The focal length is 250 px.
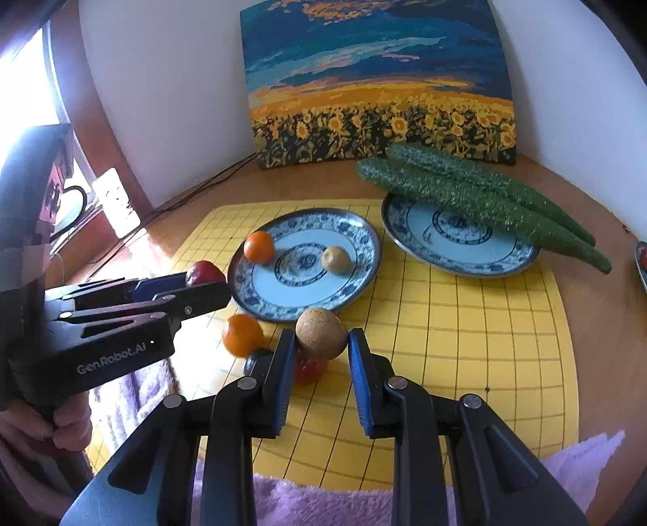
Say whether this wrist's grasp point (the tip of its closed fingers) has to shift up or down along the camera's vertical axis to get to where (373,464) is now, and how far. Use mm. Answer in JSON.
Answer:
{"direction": "down", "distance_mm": 78}

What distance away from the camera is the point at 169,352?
8.8 cm

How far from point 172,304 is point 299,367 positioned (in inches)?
3.22

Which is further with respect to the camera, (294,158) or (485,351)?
(294,158)

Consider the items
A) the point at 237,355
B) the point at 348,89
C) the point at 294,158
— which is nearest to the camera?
the point at 237,355

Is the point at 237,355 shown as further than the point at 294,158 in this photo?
No

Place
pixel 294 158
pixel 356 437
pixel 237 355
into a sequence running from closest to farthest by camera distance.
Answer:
pixel 356 437, pixel 237 355, pixel 294 158

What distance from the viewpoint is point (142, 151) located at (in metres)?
0.40

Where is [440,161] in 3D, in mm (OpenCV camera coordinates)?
(129, -123, 235)

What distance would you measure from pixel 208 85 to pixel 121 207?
1.090 ft

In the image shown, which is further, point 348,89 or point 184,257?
point 348,89

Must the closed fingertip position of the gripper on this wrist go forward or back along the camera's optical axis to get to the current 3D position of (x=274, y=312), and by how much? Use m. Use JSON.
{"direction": "forward", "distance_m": 0.068}

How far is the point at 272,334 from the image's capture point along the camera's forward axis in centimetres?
19.4

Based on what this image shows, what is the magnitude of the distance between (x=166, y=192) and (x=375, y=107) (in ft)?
1.62

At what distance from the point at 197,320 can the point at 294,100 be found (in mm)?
394

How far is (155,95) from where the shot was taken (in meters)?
0.34

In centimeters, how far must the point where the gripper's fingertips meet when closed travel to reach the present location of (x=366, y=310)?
7.1

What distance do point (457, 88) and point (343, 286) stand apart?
1.258 ft

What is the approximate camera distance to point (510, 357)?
135 mm

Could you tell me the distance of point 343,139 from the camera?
38.8cm

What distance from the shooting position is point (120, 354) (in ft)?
0.22

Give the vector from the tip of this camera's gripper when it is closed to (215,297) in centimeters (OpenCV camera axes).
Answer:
(-6.8, -2.1, 1.4)

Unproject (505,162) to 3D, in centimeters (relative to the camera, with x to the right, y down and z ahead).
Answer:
(31.5, -19.2, 31.7)

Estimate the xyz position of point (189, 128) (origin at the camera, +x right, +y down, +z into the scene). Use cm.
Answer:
(-29.8, -31.8, 42.3)

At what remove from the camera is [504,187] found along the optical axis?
0.19 metres

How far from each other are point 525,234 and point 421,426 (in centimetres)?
19.6

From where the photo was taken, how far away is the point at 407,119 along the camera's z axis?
0.34 metres
